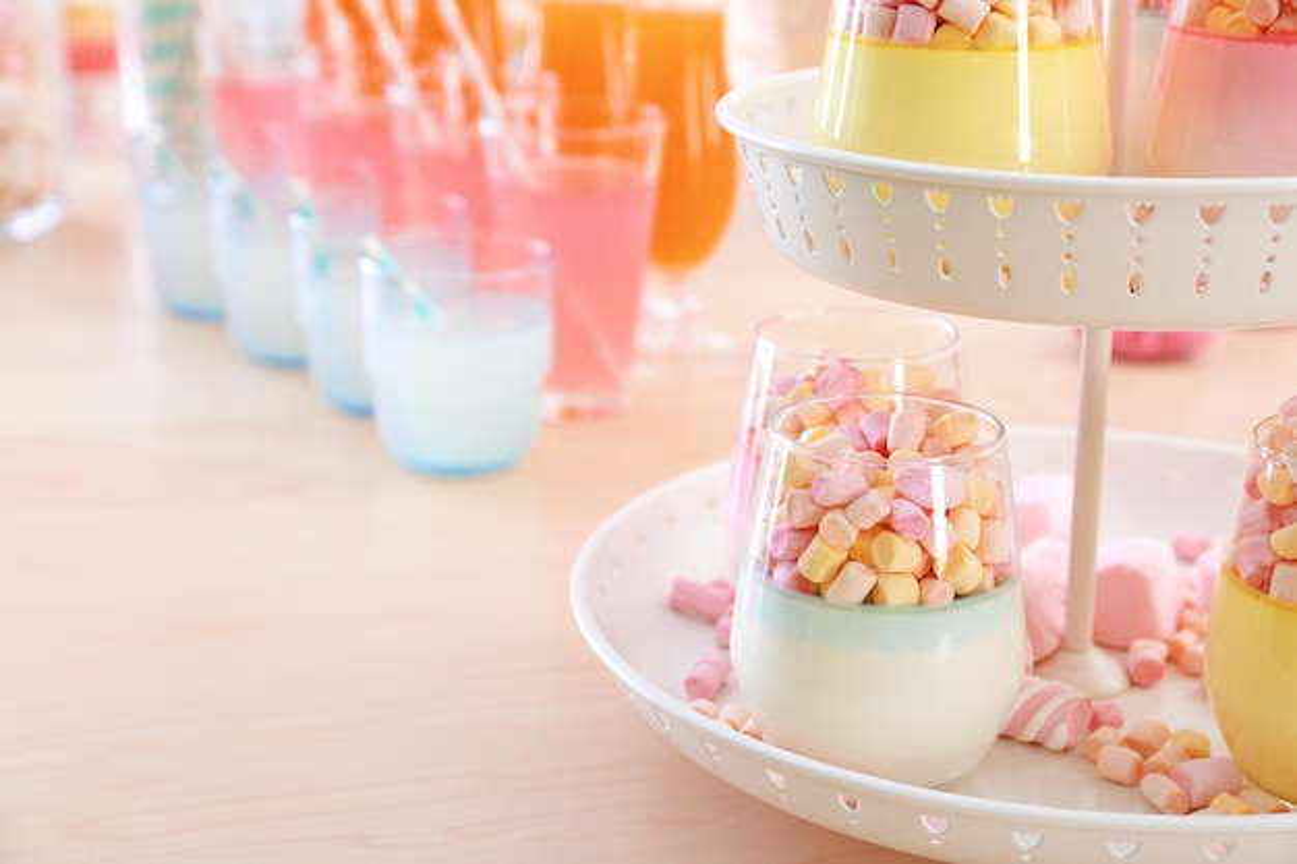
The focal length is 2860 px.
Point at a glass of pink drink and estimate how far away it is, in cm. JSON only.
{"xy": [583, 231], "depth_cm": 106.1}
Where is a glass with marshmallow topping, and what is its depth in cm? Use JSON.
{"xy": [883, 587], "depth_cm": 74.5}
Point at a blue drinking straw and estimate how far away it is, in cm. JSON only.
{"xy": [396, 276], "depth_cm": 101.1}
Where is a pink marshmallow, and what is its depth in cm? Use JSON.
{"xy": [1045, 593], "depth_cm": 84.2}
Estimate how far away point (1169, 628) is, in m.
0.86
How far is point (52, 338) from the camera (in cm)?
116.7
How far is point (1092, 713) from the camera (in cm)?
80.3
